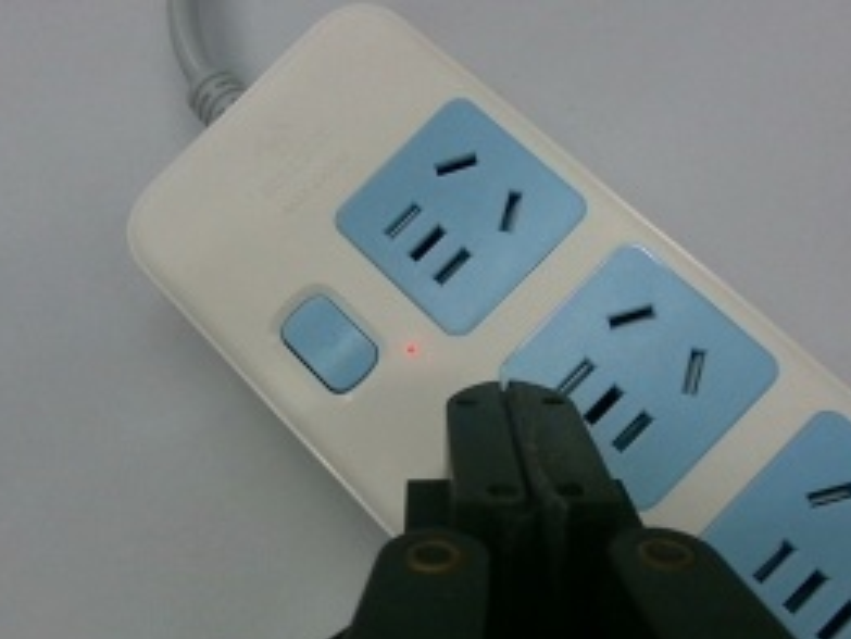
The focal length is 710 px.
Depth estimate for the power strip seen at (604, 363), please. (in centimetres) about 11.9 cm
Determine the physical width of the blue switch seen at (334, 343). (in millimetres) about 12 mm
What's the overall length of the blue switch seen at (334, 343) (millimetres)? about 18 mm
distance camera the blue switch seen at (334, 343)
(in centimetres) about 12.6 cm
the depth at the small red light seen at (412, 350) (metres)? about 0.124 m
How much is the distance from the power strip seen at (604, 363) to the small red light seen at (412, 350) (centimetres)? about 3.3 cm
